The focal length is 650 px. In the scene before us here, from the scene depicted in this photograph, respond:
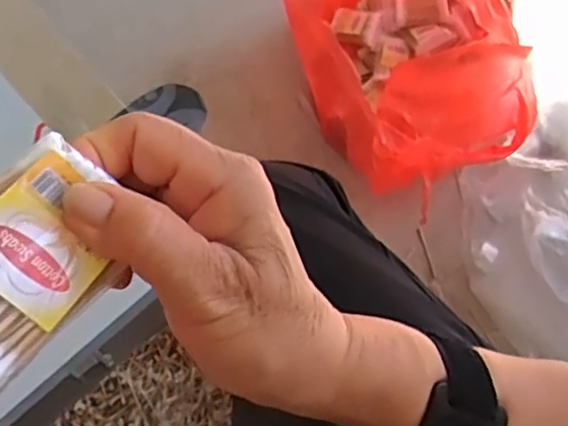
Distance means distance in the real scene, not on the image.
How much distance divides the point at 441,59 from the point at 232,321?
75.0 cm

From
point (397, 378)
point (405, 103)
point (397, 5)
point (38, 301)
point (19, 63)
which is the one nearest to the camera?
point (38, 301)

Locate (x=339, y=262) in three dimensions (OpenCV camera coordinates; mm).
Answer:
(41, 36, 482)

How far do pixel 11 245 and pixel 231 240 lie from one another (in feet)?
0.22

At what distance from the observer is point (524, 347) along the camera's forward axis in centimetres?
87.5

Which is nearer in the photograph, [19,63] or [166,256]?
[166,256]

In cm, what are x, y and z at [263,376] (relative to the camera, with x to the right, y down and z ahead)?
(-0.7, 5.5, 22.3)

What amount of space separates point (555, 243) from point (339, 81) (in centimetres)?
37.4

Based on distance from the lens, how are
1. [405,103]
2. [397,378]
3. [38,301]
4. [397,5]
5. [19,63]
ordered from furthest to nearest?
1. [397,5]
2. [405,103]
3. [19,63]
4. [397,378]
5. [38,301]

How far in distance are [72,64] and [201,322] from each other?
0.40 m

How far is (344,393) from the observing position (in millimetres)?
241

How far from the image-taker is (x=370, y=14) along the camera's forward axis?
945mm

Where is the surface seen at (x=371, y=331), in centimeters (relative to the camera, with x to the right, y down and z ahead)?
(3.4, 4.5, 25.1)

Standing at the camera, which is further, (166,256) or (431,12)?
(431,12)

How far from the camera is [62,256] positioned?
20.9 cm

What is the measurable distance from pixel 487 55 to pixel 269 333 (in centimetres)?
71.8

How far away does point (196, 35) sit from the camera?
3.216 ft

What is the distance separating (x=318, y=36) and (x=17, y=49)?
45.1 cm

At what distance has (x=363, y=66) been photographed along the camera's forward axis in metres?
0.95

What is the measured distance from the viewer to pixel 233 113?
0.98m

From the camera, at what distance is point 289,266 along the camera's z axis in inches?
8.84

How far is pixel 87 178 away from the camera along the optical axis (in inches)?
8.37

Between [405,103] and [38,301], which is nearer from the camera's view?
[38,301]
